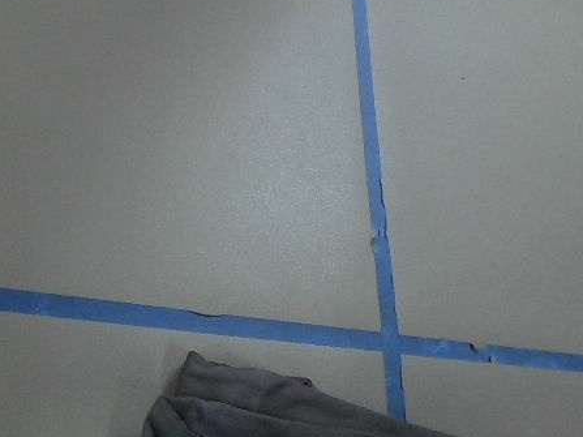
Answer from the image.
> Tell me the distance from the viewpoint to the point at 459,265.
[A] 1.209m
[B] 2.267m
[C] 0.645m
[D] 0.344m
[D] 0.344m
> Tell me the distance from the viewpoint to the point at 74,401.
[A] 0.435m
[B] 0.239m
[B] 0.239m
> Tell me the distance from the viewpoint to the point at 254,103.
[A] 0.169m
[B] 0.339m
[B] 0.339m
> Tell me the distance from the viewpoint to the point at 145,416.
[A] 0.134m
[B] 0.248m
[B] 0.248m
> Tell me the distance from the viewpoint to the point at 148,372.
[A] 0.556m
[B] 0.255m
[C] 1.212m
[B] 0.255m
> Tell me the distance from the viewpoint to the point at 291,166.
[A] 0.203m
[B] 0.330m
[B] 0.330m
